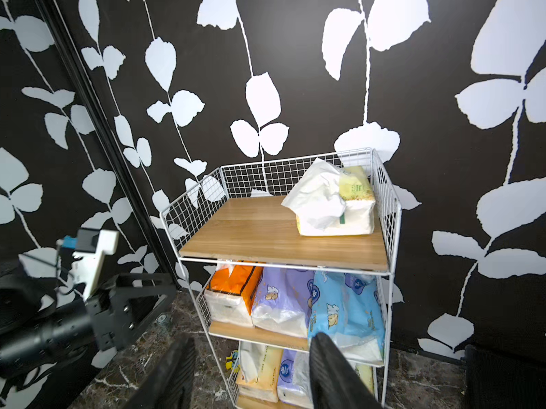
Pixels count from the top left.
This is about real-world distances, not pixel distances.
Tell me how far it is between the point at x=402, y=119 and the point at x=141, y=267. Answer: 34.8 inches
Tell me how far it is between the point at x=519, y=47 and the point at x=396, y=294. Answer: 17.5 inches
Tell me how far it is between the point at x=472, y=59 and the point at x=429, y=265. Answer: 13.5 inches
Need to know the nearer one: the point at x=141, y=267 or the point at x=429, y=265. Answer: The point at x=429, y=265
For this image, determine the depth of the point at x=500, y=392. Answer: 17.6 inches
